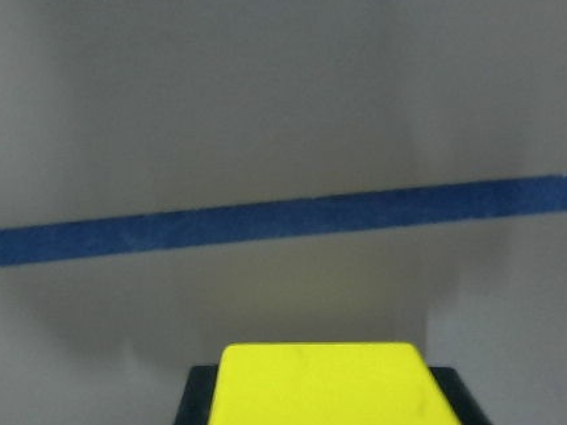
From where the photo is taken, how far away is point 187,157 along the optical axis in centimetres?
15.8

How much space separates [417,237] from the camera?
6.63 inches

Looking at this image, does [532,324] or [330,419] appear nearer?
[330,419]

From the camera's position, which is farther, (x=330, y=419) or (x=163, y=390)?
(x=163, y=390)

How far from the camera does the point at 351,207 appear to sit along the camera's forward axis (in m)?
0.165

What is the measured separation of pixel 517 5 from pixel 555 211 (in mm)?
56

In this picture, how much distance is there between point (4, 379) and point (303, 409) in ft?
0.308

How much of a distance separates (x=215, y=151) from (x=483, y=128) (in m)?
0.071

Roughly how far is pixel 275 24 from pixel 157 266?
70mm

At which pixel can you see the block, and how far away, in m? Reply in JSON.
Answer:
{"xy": [337, 424], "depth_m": 0.118}

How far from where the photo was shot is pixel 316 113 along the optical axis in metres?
0.158

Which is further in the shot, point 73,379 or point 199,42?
point 73,379

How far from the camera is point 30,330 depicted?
0.545 feet

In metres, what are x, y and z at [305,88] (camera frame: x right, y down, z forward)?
(0.006, -0.031, 0.156)

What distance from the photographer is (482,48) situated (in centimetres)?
15.7

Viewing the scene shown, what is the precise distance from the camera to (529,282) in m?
0.174

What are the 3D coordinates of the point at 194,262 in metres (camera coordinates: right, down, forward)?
(-0.024, 0.013, 0.165)

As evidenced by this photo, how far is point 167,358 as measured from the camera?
0.172 metres
